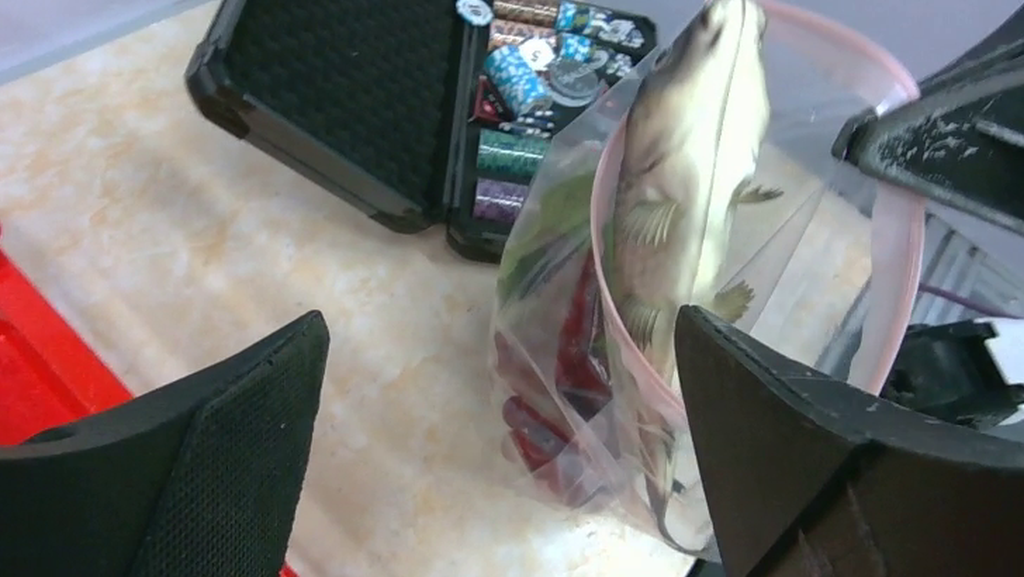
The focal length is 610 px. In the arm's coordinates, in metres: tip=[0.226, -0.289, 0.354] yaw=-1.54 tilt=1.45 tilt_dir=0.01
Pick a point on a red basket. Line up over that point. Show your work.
Red basket: at (4, 376)
Going straight down, the gripper lands at: (414, 528)
Error right in the picture ≈ -0.291 m
Error up in the picture ≈ 0.083 m
Picture right, in the arm's axes = (cos(yaw), sin(yaw)) = (cos(-1.54), sin(-1.54)) = (0.031, -1.000)
Picture up, in the arm's axes = (-sin(yaw), cos(yaw)) = (1.000, 0.031)
Move = error right × picture right + error up × picture up = -0.291 × (0.031, -1.000) + 0.083 × (1.000, 0.031) = (0.074, 0.294) m
Target = tip + move = (0.226, -0.289) + (0.074, 0.294) = (0.300, 0.005) m
Distance to move = √(0.074² + 0.294²) = 0.303 m
Already lined up (within 0.02 m)? 0.303 ≥ 0.02, so no
